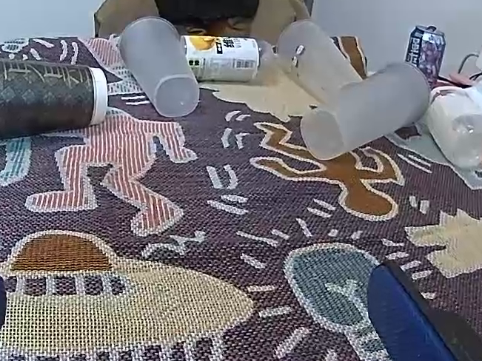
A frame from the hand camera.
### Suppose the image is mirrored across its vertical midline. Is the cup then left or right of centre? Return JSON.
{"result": "right"}

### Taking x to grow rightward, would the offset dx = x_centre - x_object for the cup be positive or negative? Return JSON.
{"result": "positive"}

